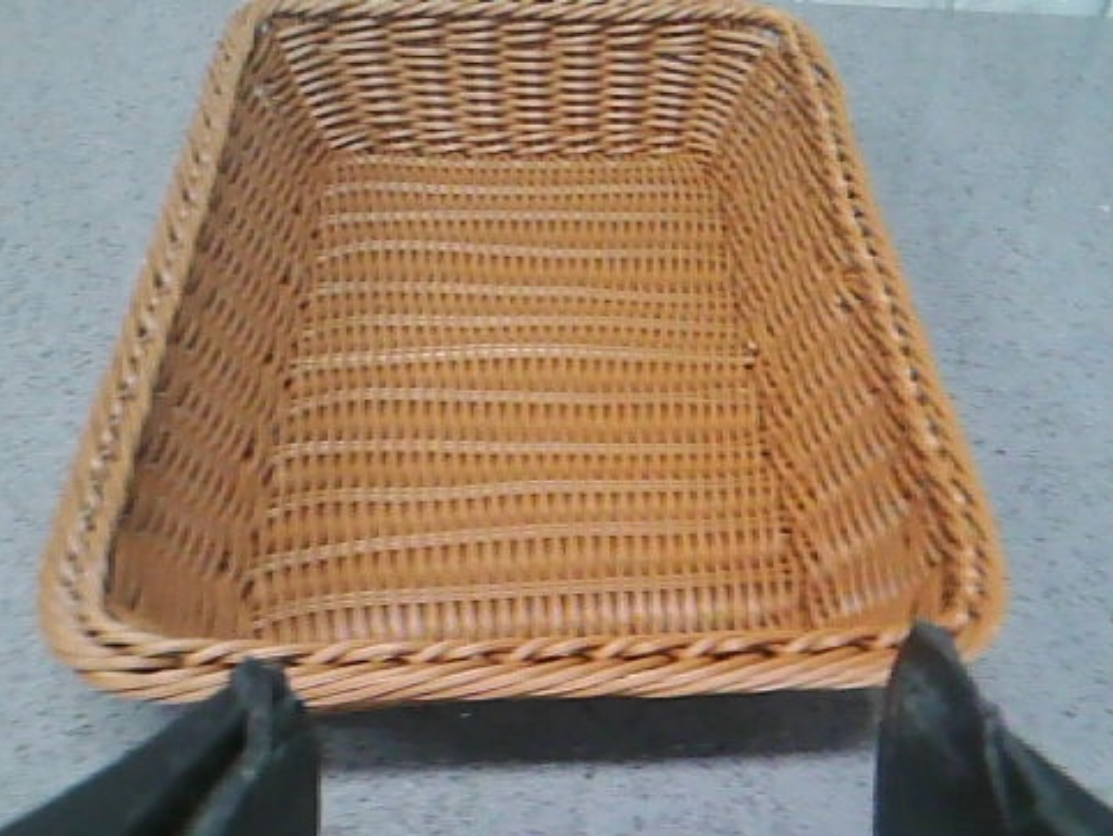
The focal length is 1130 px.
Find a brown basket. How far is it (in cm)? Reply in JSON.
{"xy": [523, 379], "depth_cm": 41.2}
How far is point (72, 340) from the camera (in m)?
0.43
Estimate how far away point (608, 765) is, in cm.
32.4
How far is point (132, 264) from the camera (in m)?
0.46
